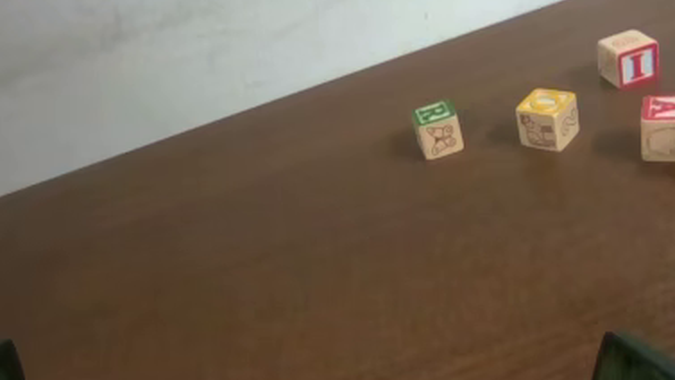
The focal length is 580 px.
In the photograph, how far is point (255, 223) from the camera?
1.444ft

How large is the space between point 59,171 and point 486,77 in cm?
46.1

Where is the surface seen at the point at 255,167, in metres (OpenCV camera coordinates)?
(-0.073, -0.020, 0.510)

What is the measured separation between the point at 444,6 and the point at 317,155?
225 millimetres

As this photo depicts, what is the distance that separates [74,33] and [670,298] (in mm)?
539

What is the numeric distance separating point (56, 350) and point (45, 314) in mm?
48

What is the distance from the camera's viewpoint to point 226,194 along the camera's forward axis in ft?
1.59

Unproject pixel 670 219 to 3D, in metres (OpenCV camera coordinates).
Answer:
(0.180, 0.016, 0.322)

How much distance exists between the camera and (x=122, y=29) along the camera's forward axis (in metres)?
0.56

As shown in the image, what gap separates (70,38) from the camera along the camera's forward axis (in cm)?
55.6

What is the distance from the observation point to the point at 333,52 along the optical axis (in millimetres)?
602

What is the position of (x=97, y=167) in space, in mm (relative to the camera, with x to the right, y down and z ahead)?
(-259, -24, 616)

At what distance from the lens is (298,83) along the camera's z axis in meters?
0.61

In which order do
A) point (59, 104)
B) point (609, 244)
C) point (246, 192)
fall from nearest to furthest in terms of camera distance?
point (609, 244) < point (246, 192) < point (59, 104)

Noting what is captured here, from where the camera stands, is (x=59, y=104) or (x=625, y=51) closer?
(x=625, y=51)

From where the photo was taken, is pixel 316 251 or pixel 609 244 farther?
pixel 316 251

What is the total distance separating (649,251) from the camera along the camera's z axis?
1.012ft

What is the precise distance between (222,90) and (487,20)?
28.8 centimetres

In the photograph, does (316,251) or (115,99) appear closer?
(316,251)

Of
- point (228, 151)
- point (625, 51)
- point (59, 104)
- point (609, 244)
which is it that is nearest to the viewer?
point (609, 244)

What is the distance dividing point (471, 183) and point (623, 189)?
92 mm

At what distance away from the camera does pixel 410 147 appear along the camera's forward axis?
1.513ft

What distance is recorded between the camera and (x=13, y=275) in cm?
48.3
